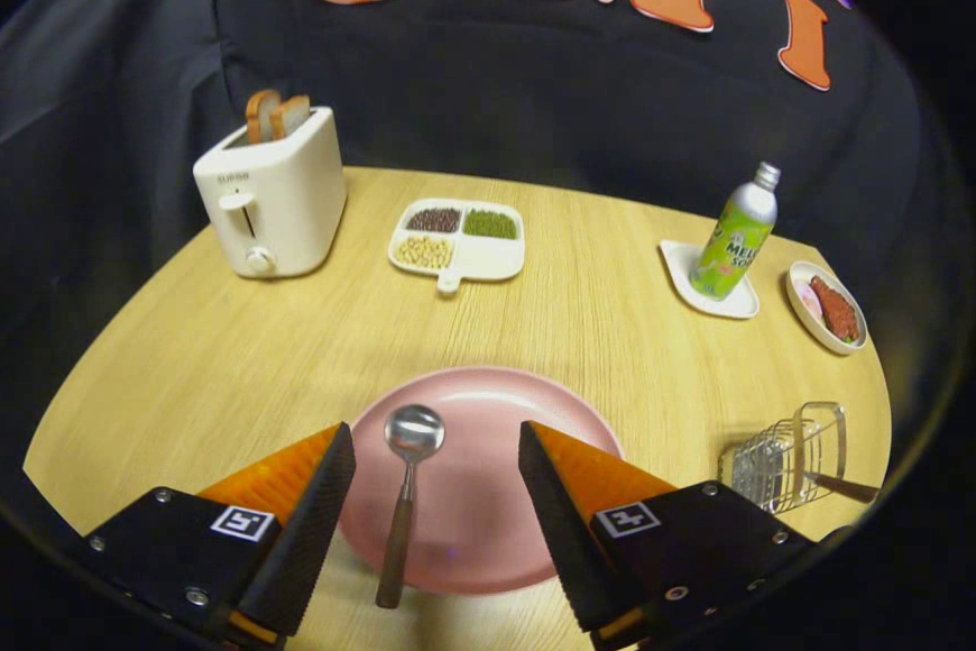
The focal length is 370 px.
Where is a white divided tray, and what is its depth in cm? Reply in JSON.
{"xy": [489, 257], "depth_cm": 41.4}
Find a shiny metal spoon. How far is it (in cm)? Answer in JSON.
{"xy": [414, 431], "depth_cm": 24.5}
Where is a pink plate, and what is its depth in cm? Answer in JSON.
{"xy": [479, 549], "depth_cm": 18.1}
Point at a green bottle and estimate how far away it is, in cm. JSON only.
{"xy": [724, 268], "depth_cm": 32.3}
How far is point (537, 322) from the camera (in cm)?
35.3
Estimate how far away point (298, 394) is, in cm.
28.6
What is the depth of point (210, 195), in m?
0.31
